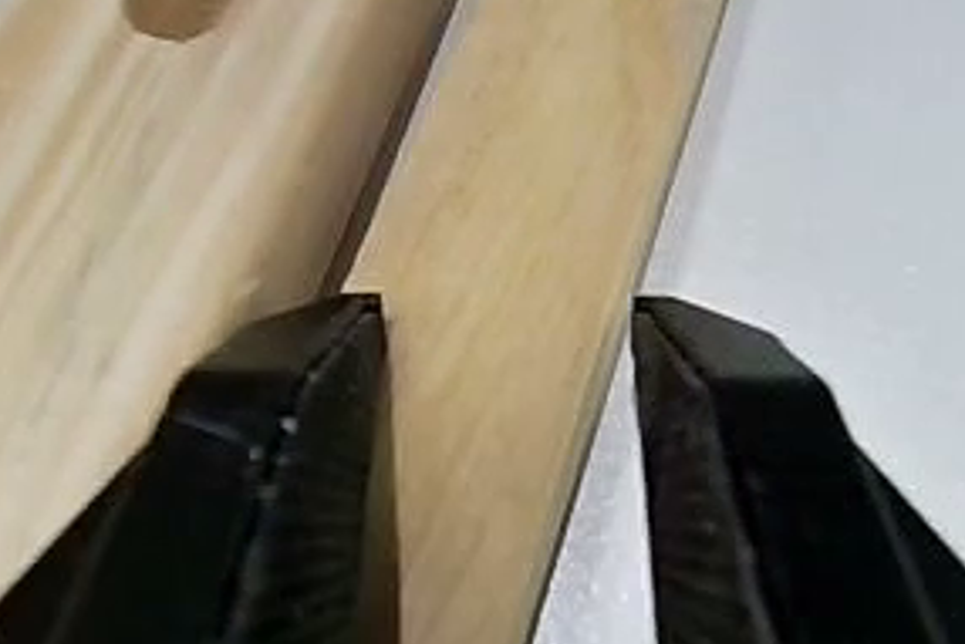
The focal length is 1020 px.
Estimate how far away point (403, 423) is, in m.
0.095
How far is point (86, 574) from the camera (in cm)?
6.2
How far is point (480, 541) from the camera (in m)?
0.089
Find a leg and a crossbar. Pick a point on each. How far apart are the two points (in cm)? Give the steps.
Leg: pixel (200, 99), depth ≈ 10.1 cm
Crossbar: pixel (588, 52), depth ≈ 11.5 cm
Difference in the image plane ≈ 4.0 cm
Depth difference = 11.5 − 10.1 = 1.4 cm
Straight-line distance = √(difference in the image plane² + depth difference²) = √(4.0² + 1.4²) = 4.2 cm
